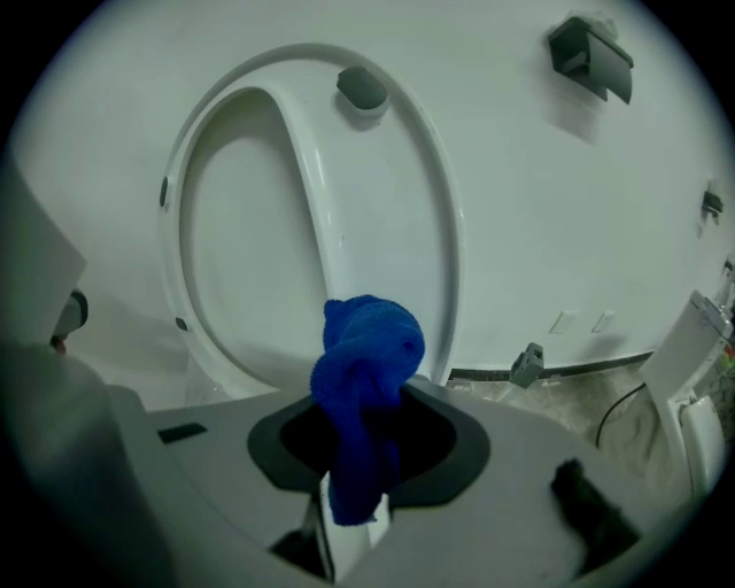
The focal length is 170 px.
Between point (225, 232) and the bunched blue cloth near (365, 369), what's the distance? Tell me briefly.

About 198 millimeters.

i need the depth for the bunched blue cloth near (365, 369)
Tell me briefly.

76 millimeters, roughly.

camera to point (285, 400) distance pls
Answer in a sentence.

Its depth is about 64 millimeters.

